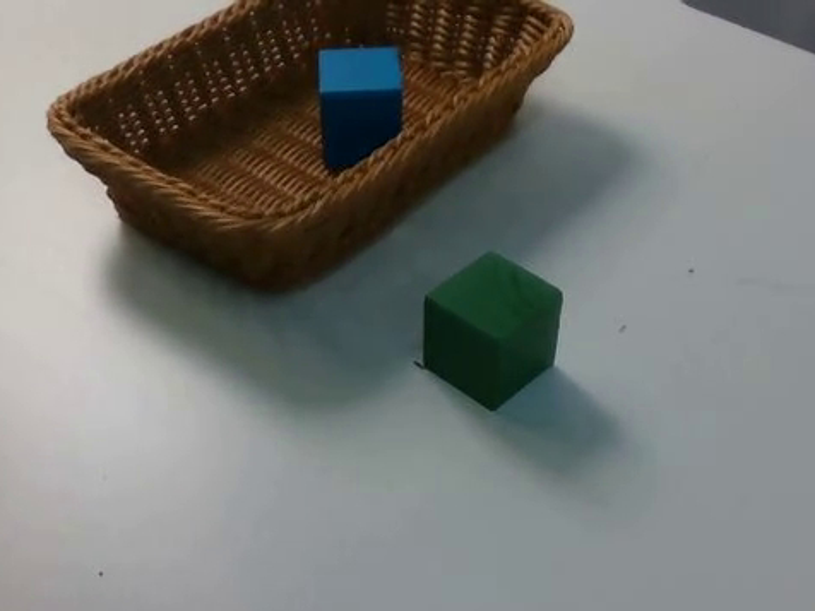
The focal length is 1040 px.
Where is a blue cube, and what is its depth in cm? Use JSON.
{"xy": [360, 101], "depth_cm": 61.9}
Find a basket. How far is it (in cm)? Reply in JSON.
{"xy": [180, 206], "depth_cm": 54.8}
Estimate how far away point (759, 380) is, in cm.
54.0
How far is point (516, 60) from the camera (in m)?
0.629
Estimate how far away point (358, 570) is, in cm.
46.8
